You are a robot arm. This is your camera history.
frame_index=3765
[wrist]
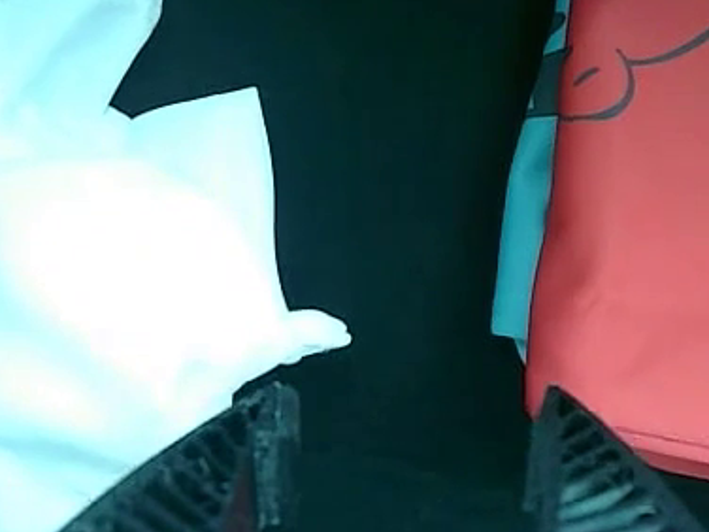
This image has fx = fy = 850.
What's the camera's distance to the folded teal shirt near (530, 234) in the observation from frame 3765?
It's 26.5 cm away.
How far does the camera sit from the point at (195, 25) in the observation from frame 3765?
Roughly 28.5 cm from the viewpoint.
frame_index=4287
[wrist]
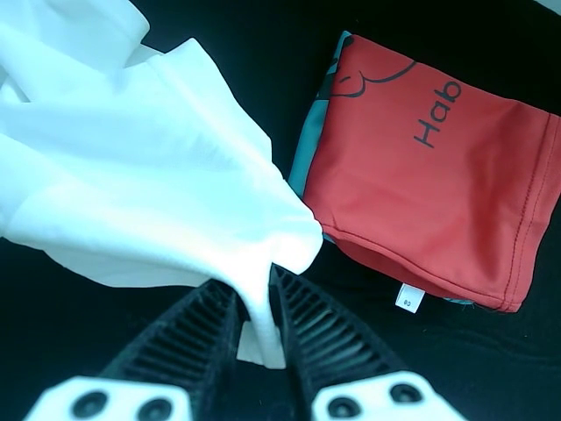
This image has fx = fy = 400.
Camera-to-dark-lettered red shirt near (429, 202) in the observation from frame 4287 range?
That's 25.3 cm.
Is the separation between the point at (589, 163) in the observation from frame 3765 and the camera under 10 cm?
No.
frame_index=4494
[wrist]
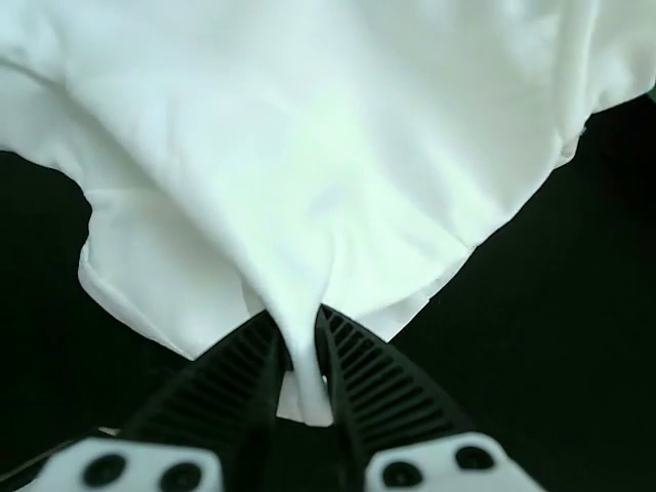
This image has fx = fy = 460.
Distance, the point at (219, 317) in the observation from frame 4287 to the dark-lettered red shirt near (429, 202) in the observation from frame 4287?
The distance is about 18.8 cm.
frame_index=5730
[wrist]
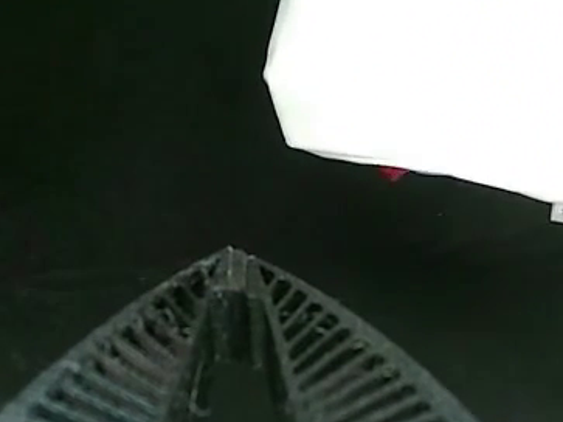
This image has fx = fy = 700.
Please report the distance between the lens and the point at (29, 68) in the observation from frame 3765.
26.4 cm, roughly.
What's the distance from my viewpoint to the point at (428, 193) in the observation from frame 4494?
Depth: 17.5 cm.
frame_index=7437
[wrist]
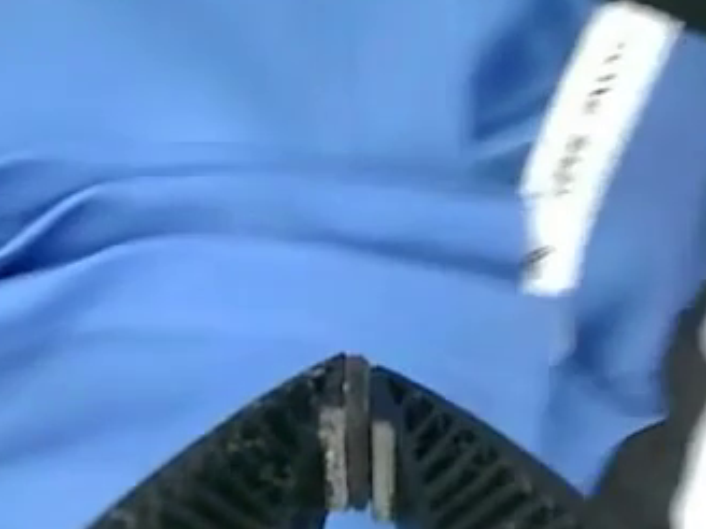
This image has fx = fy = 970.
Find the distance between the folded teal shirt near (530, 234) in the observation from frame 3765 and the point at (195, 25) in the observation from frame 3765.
Close to 13.0 cm.
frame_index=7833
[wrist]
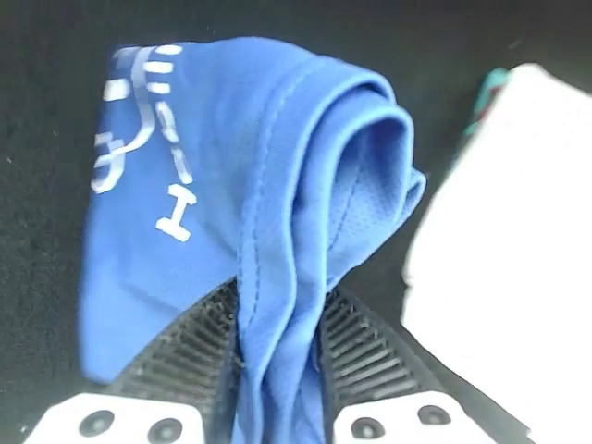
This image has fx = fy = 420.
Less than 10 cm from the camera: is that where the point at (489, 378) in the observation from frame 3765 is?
No.
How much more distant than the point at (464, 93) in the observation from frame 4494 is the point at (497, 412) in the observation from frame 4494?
The point at (497, 412) in the observation from frame 4494 sits 5.1 cm further back.
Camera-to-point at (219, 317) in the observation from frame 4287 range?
10.5 cm from the camera.
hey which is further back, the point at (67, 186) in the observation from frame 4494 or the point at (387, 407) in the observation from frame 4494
Probably the point at (67, 186) in the observation from frame 4494.
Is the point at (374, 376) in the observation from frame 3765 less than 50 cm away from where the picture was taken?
Yes.
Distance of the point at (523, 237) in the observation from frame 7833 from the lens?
It's roughly 20.6 cm from the lens.
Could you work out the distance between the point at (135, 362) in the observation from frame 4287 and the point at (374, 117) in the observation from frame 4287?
Around 21.3 cm, point to point.
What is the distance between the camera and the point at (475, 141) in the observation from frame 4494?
Roughly 17.4 cm from the viewpoint.
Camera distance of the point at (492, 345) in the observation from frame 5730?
27.7 cm or so.
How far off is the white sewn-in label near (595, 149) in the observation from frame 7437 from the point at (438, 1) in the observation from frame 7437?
3.6 cm
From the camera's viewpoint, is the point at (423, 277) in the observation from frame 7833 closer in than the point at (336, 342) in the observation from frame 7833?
No.
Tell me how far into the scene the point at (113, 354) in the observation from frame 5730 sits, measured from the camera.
10.6 cm or so.
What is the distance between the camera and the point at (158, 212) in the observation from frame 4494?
That's 17.0 cm.
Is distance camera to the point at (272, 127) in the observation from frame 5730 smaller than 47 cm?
Yes.
